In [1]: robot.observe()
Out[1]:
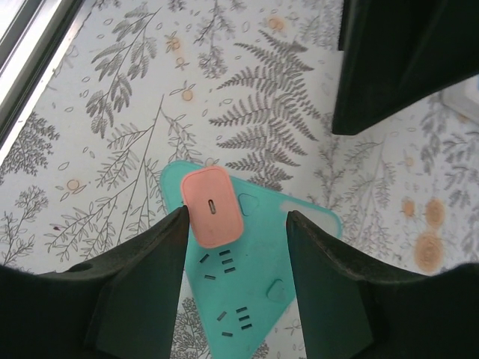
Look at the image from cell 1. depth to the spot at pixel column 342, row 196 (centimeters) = 27.8
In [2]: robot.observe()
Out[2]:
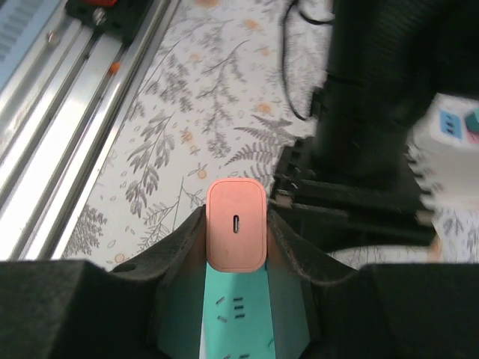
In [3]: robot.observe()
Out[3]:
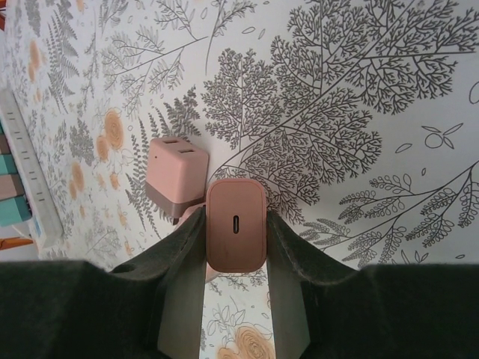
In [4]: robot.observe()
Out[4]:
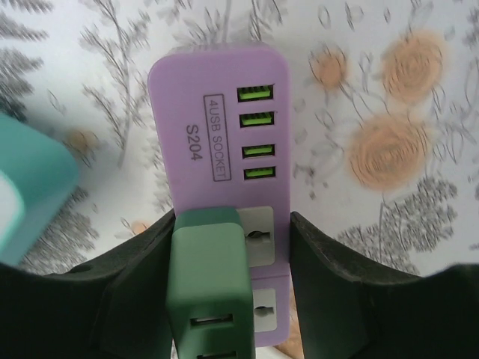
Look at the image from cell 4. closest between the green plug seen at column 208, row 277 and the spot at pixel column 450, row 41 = green plug seen at column 208, row 277
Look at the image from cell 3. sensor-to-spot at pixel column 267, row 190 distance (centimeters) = 17.2
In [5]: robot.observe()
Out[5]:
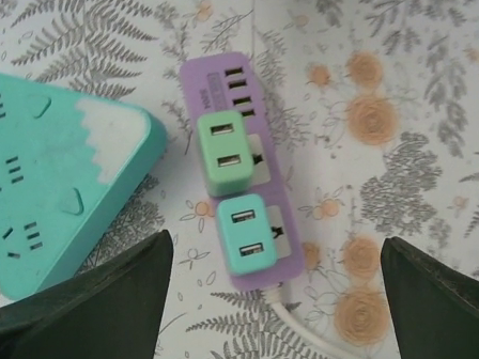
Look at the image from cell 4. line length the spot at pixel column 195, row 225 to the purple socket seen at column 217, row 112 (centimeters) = 4.3
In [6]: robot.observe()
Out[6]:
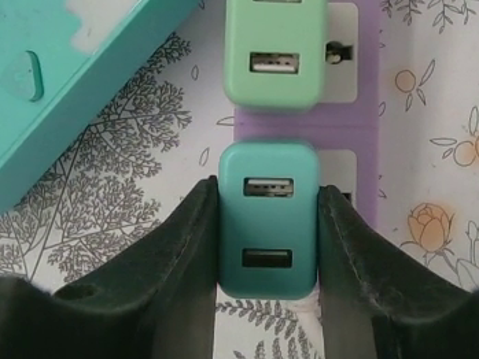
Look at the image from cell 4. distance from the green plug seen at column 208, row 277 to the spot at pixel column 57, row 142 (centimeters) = 9.7
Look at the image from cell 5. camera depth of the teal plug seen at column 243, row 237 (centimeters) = 22.0
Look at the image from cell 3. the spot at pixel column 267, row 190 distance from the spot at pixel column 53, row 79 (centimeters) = 37.1
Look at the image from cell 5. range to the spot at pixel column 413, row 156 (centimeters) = 31.5
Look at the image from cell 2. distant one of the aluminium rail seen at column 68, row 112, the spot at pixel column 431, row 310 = aluminium rail seen at column 68, row 112
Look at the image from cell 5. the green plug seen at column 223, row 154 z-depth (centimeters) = 22.8
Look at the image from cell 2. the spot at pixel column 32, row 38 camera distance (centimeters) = 28.6
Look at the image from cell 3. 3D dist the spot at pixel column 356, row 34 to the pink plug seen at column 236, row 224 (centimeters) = 9.6
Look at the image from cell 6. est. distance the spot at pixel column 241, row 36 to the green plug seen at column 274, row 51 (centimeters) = 0.9
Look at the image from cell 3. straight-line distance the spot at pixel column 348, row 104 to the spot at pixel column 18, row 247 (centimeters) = 93.9
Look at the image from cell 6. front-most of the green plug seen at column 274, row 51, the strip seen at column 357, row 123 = green plug
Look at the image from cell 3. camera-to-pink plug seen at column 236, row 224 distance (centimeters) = 13.3
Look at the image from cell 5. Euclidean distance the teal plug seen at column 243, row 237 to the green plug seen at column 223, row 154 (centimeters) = 4.6
